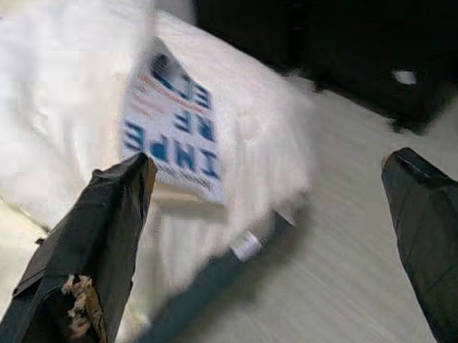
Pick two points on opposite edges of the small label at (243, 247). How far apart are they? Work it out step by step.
True span ≈ 3.7 cm
Edges: (236, 254), (257, 238)
Span in the image = √((257 - 236)² + (254 - 238)²) = 26 px
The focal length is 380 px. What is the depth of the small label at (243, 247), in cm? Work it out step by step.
Distance from the camera = focal length · true span / span in the image = 380 · 3.7 / 26 = 54.1 cm
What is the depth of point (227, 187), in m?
0.48
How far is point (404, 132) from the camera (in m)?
1.14
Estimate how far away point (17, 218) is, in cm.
37.9
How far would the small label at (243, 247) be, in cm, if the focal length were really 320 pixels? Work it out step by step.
Distance from the camera = focal length · true span / span in the image = 320 · 3.7 / 26 = 45.5 cm
